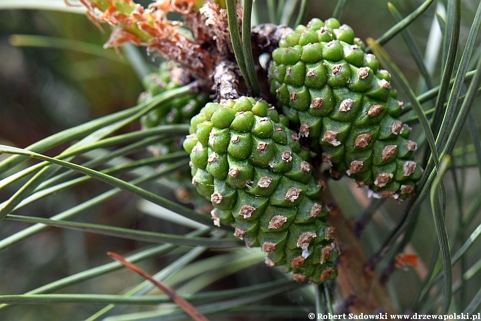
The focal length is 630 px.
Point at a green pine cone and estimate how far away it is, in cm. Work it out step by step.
Pixel: (262, 185)
Endpoints: (208, 103), (325, 279)
Size in pixels = sqrt((325 - 208)**2 + (279 - 103)**2) = 211 px
Real size ~ 3.8 cm
Depth = focal length * real size / size in pixels = 630 * 3.8 / 211 = 11.3 cm
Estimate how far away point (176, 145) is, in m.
0.145
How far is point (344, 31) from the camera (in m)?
0.119
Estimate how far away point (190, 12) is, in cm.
12.7
